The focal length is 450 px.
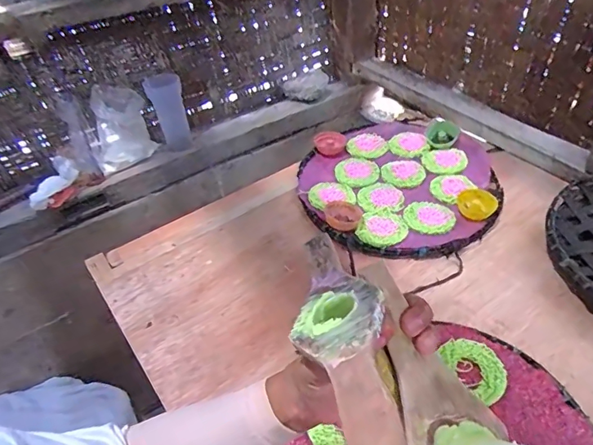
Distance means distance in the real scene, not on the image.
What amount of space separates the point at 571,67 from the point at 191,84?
868mm

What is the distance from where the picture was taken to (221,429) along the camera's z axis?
0.37 metres

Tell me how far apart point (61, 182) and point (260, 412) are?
82.0 cm

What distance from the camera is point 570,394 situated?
1.643ft

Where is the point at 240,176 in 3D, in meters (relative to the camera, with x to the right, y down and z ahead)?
(-0.151, -0.124, 1.215)

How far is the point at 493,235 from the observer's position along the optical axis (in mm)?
693

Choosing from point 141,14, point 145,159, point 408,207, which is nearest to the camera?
point 408,207

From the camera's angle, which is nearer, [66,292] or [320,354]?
[320,354]

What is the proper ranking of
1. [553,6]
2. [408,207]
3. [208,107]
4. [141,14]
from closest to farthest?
[408,207], [553,6], [141,14], [208,107]

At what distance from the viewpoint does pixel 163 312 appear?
2.085ft

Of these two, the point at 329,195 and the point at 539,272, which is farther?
the point at 329,195

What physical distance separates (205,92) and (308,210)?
0.61 m

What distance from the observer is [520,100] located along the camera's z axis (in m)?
1.00

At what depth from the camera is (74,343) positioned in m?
1.18

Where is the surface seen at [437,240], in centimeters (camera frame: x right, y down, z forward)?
(21.7, 2.8, 68.0)

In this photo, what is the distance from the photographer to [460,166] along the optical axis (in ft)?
2.69

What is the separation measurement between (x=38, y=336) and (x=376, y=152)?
914 millimetres

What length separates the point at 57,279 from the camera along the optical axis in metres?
1.06

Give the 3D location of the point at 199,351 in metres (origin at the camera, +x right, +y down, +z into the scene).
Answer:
(-0.126, 0.166, 0.584)

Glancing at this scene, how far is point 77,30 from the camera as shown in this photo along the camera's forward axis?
37.23 inches

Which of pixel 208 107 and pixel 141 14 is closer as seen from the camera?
pixel 141 14

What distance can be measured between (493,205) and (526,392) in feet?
1.02

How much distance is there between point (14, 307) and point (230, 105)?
71.6cm
